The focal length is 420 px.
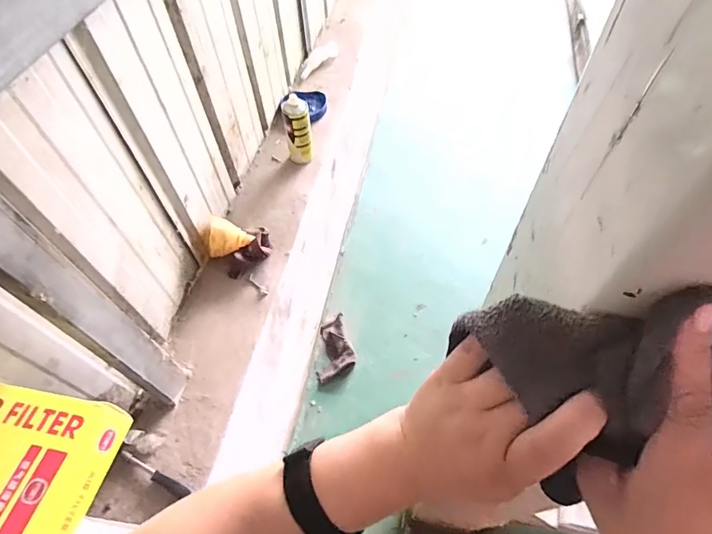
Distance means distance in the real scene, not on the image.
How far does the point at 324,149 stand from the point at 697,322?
1041 mm

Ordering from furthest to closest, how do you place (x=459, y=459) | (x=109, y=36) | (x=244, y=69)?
(x=244, y=69), (x=109, y=36), (x=459, y=459)

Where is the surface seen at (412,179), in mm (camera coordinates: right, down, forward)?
(330, -515, 2459)

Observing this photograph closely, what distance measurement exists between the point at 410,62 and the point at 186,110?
1860mm

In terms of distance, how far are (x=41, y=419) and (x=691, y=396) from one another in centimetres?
54.2

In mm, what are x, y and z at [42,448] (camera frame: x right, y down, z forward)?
(-313, 181, 419)

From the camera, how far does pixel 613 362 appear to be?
190mm

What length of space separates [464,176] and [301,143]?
5.209ft

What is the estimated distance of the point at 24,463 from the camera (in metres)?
0.41

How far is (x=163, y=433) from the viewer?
0.75 meters

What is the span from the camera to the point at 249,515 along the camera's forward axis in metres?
0.28

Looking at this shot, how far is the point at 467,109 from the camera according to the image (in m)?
2.29

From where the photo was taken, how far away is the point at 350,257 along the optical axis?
5.683 ft

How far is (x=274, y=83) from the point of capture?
3.750 ft

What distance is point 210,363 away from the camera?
2.729ft

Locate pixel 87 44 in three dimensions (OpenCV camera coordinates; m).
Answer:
(-0.347, -0.287, 0.543)

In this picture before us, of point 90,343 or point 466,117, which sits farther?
point 466,117

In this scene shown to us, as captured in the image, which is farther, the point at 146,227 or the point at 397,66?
the point at 397,66

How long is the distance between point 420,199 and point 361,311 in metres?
1.14

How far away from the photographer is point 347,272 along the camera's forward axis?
5.479ft

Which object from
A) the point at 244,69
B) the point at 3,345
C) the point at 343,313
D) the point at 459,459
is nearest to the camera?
the point at 459,459

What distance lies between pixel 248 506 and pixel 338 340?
46.38 inches

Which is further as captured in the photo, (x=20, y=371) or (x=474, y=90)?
(x=474, y=90)
